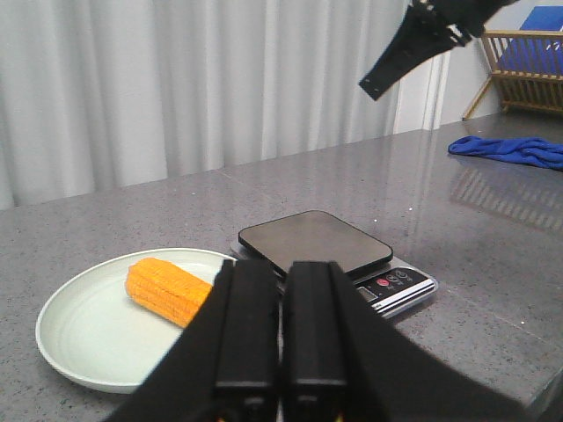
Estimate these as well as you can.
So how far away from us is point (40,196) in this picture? About 67.9cm from the camera.
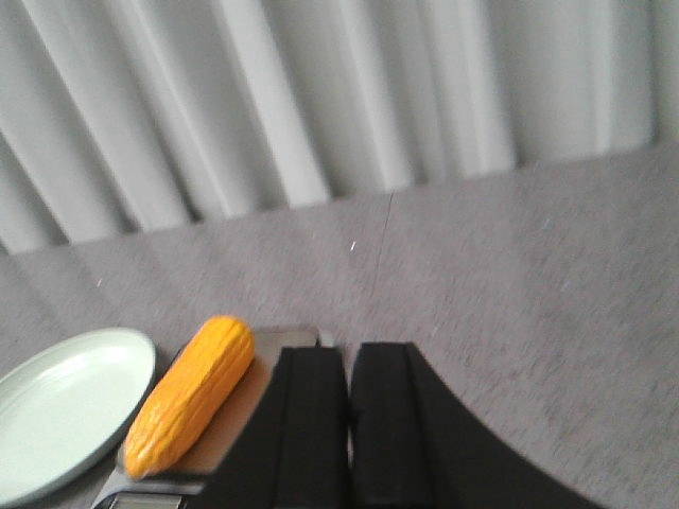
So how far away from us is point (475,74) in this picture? About 63.7cm from the camera.
